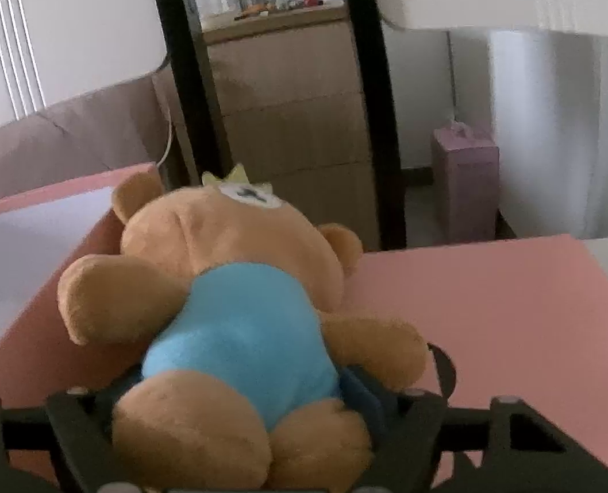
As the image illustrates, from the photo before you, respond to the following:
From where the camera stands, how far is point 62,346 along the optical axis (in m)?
0.17

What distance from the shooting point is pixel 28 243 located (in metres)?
0.34

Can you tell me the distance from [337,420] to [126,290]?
0.285 ft

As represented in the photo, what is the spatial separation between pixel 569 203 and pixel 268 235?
63.7 cm

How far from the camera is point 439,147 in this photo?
98.3cm

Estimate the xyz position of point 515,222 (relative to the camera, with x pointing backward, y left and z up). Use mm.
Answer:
(-888, -481, 59)

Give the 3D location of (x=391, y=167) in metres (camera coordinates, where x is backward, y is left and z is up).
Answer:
(-0.316, -0.067, 0.060)

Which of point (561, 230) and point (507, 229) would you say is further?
point (507, 229)

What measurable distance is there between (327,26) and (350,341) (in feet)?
2.25

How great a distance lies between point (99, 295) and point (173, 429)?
0.233ft

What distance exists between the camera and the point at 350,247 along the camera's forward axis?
0.25 m

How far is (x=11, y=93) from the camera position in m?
0.31

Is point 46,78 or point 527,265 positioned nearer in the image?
point 527,265

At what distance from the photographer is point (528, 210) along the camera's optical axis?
0.80 m

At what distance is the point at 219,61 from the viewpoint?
2.352 feet

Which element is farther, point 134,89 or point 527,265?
point 134,89

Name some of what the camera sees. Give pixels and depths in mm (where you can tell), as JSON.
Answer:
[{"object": "pink box lid", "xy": [516, 325], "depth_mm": 216}, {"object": "wooden dresser", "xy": [287, 89], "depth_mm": 757}, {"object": "brown teddy bear", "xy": [234, 313]}]

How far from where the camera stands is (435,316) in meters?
0.23
